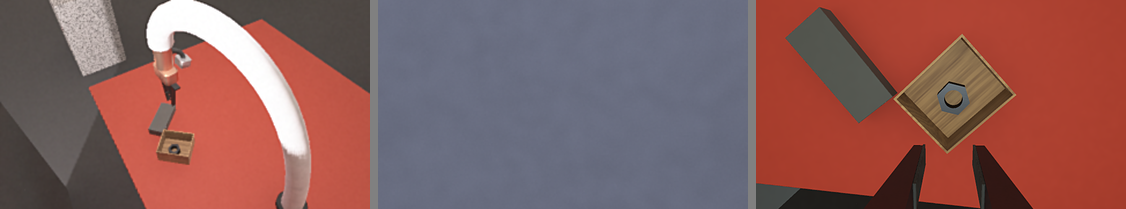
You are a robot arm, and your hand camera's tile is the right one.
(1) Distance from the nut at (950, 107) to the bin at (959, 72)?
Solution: 4.9 centimeters
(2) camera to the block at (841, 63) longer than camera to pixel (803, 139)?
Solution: no
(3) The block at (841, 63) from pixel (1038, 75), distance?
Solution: 26.0 centimeters
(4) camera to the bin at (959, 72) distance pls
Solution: 35.6 centimeters
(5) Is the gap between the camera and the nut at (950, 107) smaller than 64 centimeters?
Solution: yes
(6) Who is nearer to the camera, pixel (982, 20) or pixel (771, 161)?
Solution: pixel (982, 20)
